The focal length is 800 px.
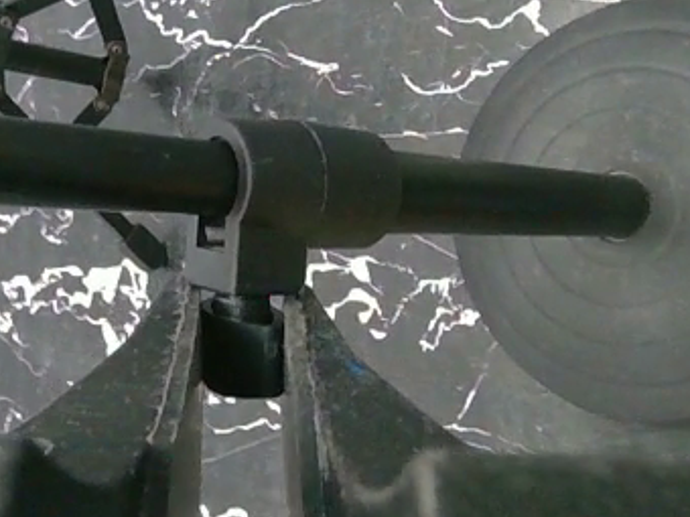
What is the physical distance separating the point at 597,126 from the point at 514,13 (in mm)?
60

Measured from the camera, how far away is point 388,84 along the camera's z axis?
289 millimetres

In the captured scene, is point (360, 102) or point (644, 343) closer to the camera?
point (644, 343)

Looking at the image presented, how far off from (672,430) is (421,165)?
0.127 meters

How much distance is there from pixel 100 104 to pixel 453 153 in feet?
0.576

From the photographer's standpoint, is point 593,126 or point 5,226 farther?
point 5,226

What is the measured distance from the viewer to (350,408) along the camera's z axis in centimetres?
8.7

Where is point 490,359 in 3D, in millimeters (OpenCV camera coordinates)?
(46, 32, 265)

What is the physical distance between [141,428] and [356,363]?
0.033 meters

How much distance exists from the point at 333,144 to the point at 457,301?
153mm

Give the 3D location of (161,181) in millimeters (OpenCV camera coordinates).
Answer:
(-27, -11, 113)

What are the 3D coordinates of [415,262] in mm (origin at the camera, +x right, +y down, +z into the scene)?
(24, 1, 282)

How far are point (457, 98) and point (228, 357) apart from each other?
0.566ft

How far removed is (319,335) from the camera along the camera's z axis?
4.46 inches

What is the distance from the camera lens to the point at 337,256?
11.95 inches

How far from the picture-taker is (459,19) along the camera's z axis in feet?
0.889

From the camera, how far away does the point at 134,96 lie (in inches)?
15.00

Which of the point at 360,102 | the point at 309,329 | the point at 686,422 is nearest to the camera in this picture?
the point at 309,329

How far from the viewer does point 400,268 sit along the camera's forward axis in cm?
28.6

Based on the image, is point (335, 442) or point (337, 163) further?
point (337, 163)

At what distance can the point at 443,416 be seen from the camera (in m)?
0.276

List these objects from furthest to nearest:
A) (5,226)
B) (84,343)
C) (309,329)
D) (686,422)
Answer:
1. (5,226)
2. (84,343)
3. (686,422)
4. (309,329)

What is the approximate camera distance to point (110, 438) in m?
0.075
